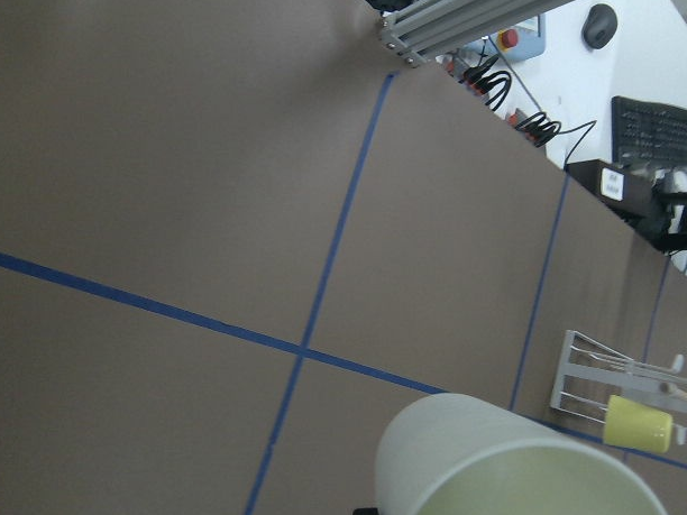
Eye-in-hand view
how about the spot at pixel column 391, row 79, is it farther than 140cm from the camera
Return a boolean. False
